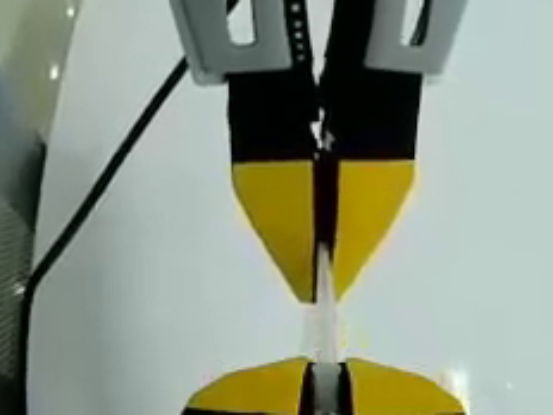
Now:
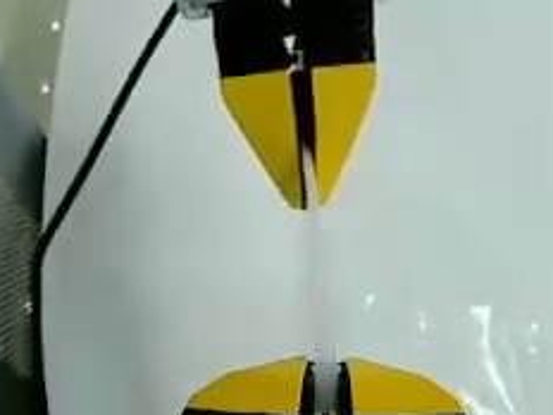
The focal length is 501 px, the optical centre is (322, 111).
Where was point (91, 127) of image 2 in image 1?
[93, 139]
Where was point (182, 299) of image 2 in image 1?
[169, 327]
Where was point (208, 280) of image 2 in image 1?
[197, 310]
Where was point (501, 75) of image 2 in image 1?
[512, 114]
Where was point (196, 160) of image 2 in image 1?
[196, 184]
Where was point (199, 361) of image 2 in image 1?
[181, 391]
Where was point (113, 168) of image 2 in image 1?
[111, 184]
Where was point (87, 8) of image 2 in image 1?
[99, 11]
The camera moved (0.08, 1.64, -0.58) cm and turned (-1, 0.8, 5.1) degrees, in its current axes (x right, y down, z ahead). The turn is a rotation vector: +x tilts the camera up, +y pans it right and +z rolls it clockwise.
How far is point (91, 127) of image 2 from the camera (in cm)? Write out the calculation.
Same point in image 1: (93, 139)
Lens distortion: too large to triangulate
Estimated depth: about 31.3 cm
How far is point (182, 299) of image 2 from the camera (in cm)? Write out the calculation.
Same point in image 1: (169, 327)
Lens distortion: too large to triangulate
Estimated depth: about 23.3 cm
